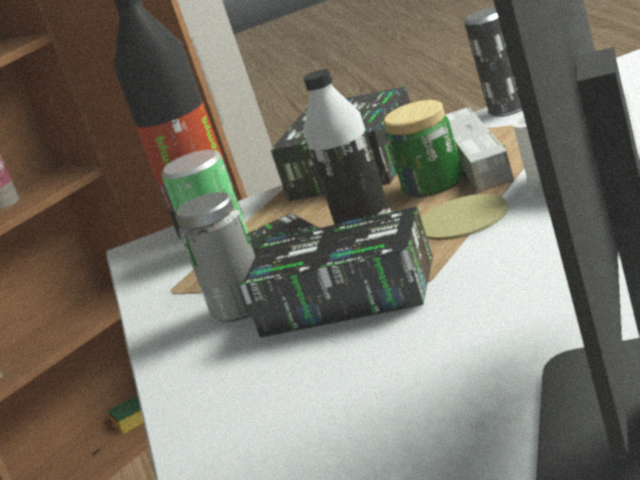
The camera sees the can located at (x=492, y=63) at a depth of 1.65m.
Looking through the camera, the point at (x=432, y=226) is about 1.41m away.
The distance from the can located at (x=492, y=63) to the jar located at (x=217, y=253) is 0.52m.
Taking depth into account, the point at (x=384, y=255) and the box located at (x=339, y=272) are 0.05m apart.
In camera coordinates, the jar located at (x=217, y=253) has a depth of 1.32m.
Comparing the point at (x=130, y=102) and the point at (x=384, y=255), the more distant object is the point at (x=130, y=102).
